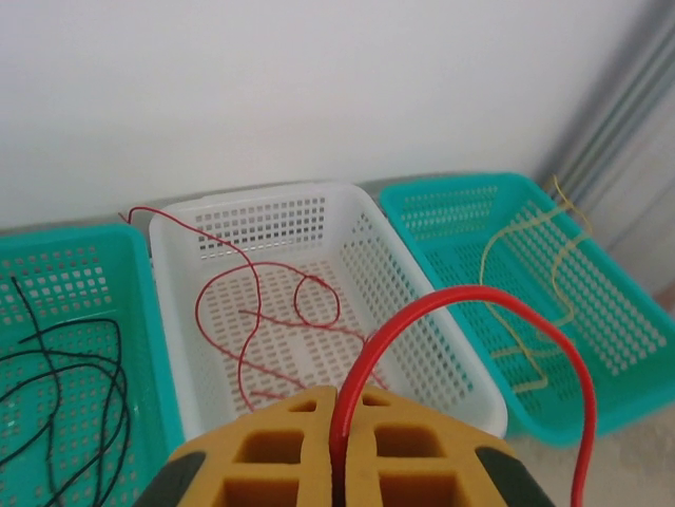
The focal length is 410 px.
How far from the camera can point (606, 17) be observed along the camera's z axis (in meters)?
0.606

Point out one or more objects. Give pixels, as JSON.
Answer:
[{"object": "looping red cable", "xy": [475, 295]}]

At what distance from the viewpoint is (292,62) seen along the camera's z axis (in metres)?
0.482

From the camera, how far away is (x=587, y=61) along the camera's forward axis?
26.07 inches

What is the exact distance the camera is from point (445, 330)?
16.25 inches

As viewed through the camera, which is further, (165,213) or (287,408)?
(165,213)

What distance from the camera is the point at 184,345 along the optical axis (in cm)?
35.9

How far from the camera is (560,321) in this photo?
565 millimetres

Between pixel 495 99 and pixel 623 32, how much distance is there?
22.8 cm

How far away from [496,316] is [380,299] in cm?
17.8

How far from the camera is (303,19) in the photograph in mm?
449

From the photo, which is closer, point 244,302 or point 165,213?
point 165,213

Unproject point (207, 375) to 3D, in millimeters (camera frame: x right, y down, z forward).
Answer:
(-124, 122, 403)

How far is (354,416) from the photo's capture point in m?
0.074

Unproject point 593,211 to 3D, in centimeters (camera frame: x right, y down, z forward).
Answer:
(48.4, -7.3, 75.8)

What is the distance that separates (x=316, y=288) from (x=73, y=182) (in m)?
0.325

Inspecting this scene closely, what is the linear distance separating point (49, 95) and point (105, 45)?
0.080 m
